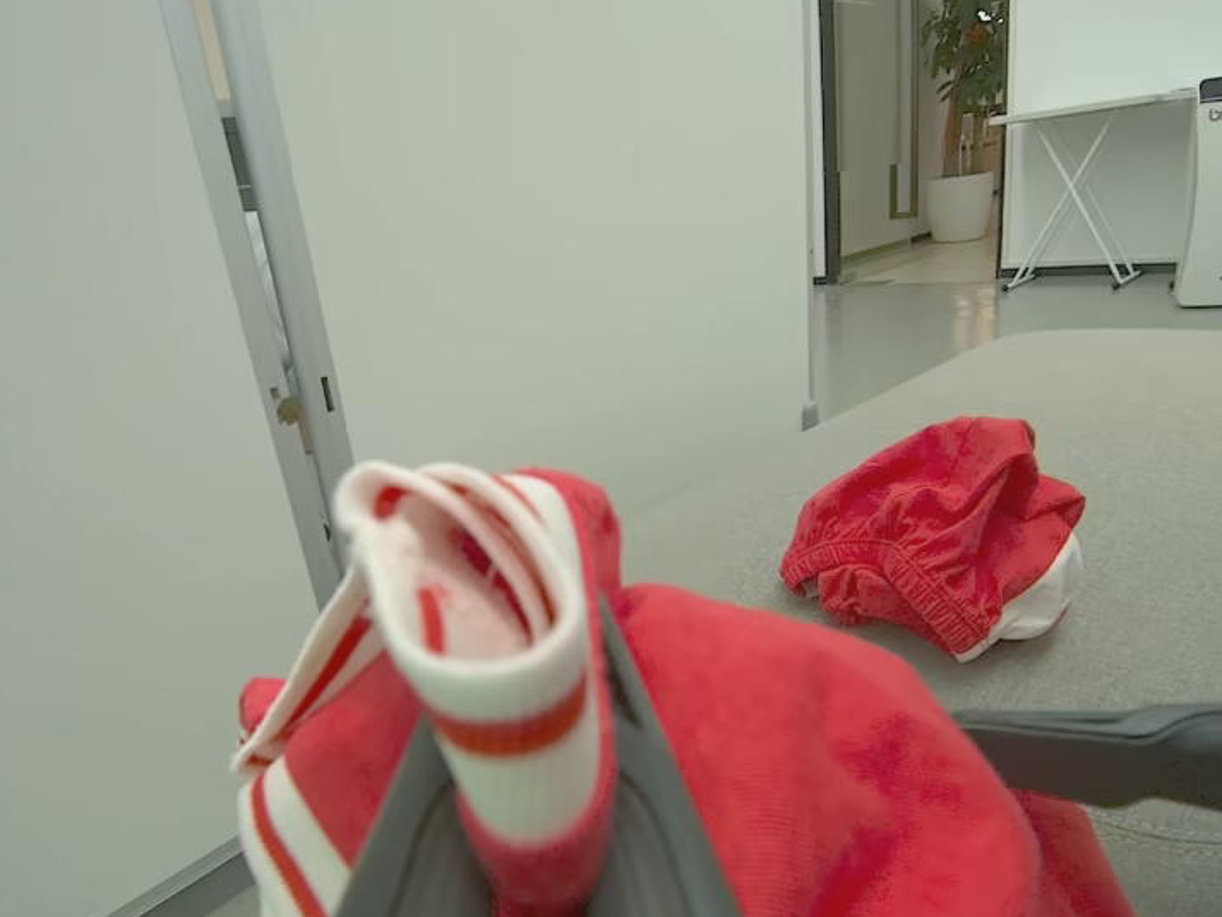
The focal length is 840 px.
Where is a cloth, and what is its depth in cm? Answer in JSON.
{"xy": [933, 551], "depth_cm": 44.9}
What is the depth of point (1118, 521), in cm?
57.2
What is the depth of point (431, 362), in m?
0.92
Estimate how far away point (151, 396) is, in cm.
72.4
